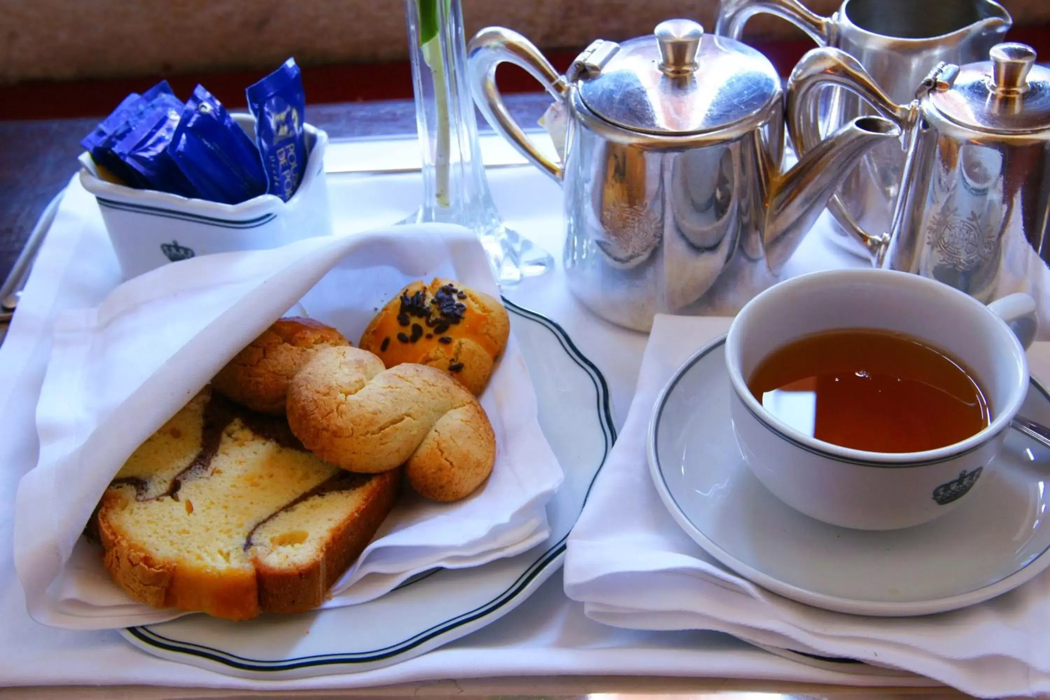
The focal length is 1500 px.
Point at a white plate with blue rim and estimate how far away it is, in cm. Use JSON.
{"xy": [437, 589], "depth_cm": 53.7}
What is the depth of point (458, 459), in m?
0.557
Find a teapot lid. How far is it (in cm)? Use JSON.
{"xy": [676, 81], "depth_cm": 59.8}
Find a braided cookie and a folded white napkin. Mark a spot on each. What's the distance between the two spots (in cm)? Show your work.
Braided cookie: at (391, 421), depth ≈ 56.2 cm
Folded white napkin: at (191, 348), depth ≈ 57.6 cm
Gap across the image ≈ 8.2 cm
Depth gap = 57.6 − 56.2 = 1.4 cm
Total distance = √(gap across the image² + depth gap²) = √(8.2² + 1.4²) = 8.3 cm
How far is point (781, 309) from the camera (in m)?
0.553
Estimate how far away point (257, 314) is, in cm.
59.1
